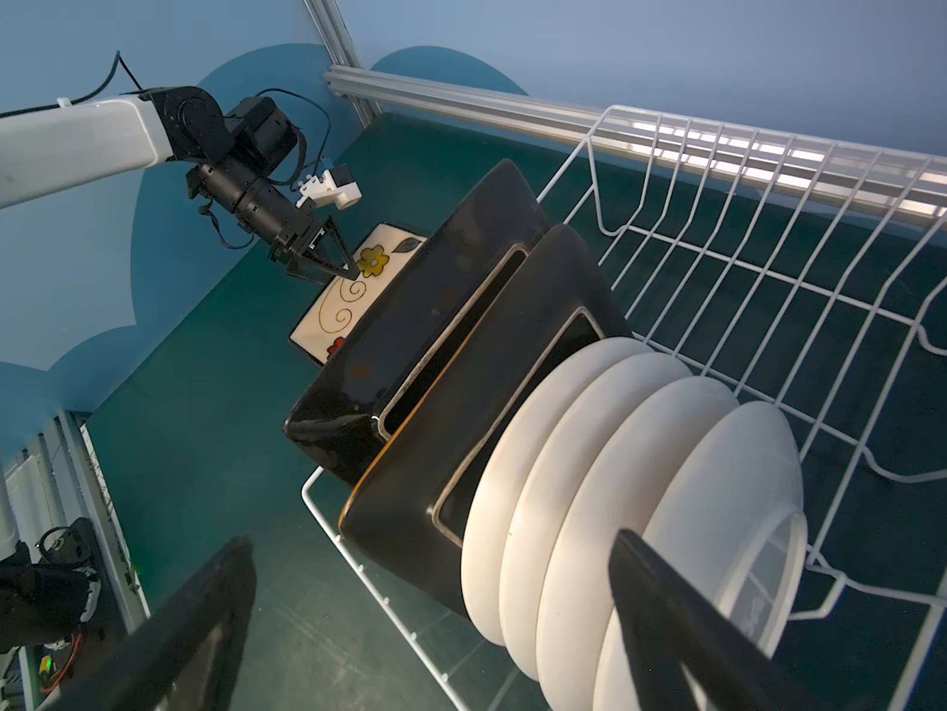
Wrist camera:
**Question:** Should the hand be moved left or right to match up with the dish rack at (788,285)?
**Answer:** right

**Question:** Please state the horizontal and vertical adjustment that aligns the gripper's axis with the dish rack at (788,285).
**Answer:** right 0.33 m, down 0.04 m

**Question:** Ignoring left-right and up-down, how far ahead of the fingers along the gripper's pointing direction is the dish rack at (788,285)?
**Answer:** approx. 0.28 m

